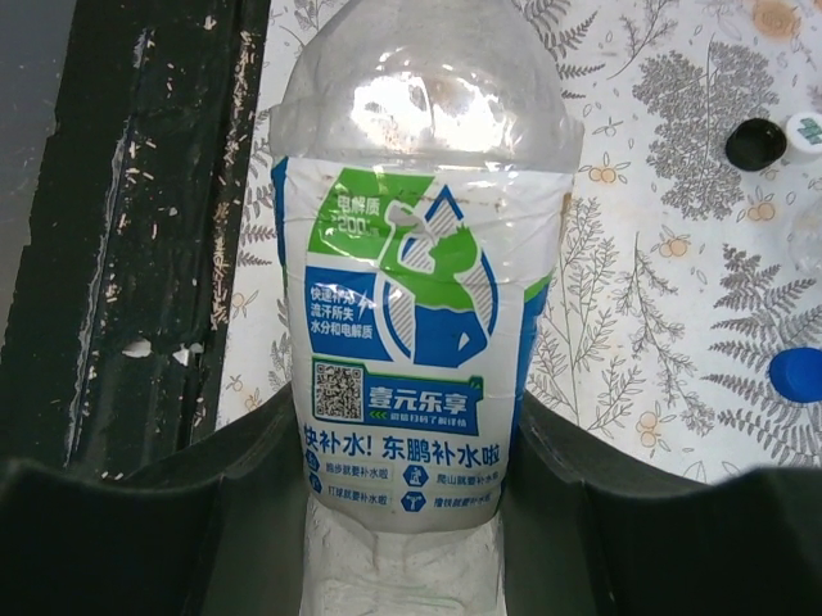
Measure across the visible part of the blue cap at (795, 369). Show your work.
Physical size: about 2.9 cm
Opposite edges: (795, 348), (795, 402)
Size in pixels = 402 - 348 = 54 px
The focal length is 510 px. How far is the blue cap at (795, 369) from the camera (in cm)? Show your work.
Distance from the camera = focal length * physical size / size in pixels = 510 * 2.9 / 54 = 27.4 cm
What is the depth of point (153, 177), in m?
0.336
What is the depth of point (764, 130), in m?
0.305
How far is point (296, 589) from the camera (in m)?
0.099
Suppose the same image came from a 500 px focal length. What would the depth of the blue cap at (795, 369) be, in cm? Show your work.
Distance from the camera = focal length * physical size / size in pixels = 500 * 2.9 / 54 = 26.9 cm
